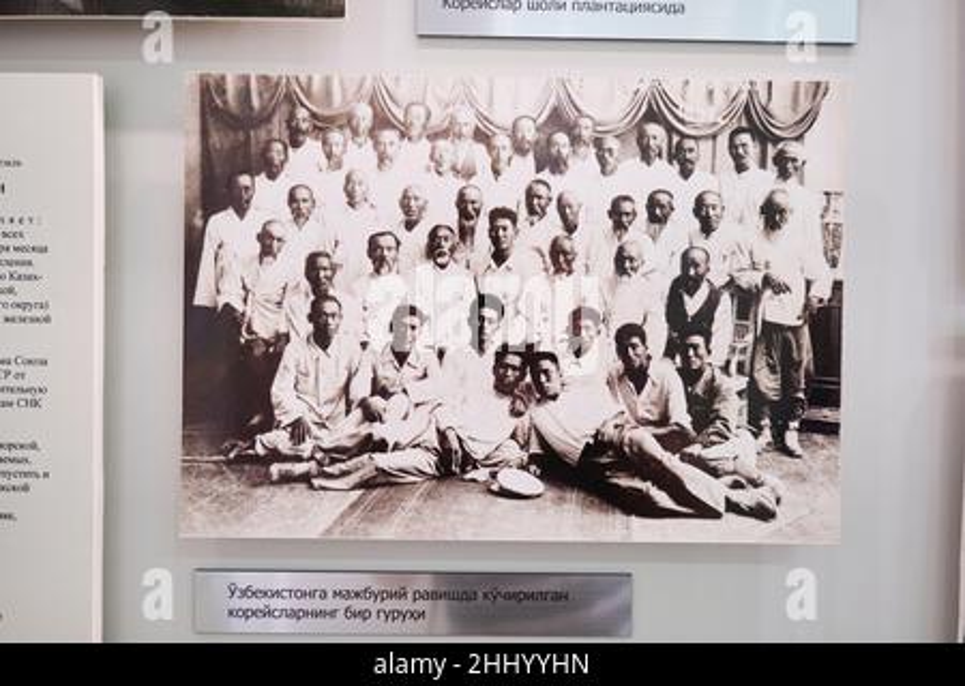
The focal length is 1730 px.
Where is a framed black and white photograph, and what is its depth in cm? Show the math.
Location: (515, 305)
Endpoints: (187, 311), (837, 305)
Apparent size = √((837 − 187)² + (311 − 305)²) = 650 px
Actual size ≈ 41.5 cm
Depth = focal length × actual size ÷ apparent size = 1730 × 41.5 ÷ 650 = 110.5 cm
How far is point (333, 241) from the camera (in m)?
1.10
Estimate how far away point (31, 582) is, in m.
1.09
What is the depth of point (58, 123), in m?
1.09
